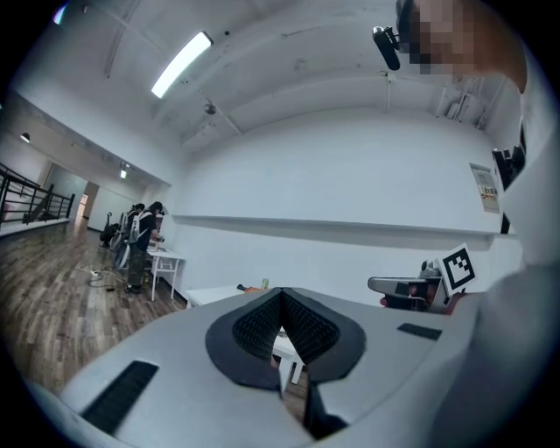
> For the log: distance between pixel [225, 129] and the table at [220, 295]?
approximately 2.59 m
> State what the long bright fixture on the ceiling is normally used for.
Lighting the room
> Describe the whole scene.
A wide fisheye view shows a large white-walled room with a wood-look floor and a bright light on the ceiling. Dark gripper fingers are in the foreground, with a square black-and-white marker on a device to the right. On the left, people stand near a white table, with a dark railing farther back.
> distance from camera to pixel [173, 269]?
approximately 1.70 m
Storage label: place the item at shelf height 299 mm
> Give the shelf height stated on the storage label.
299 mm
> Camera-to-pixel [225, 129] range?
approximately 2.00 m
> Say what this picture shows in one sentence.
A fisheye view past a gripper's dark fingers shows a white-walled room with people standing by a table on the left.
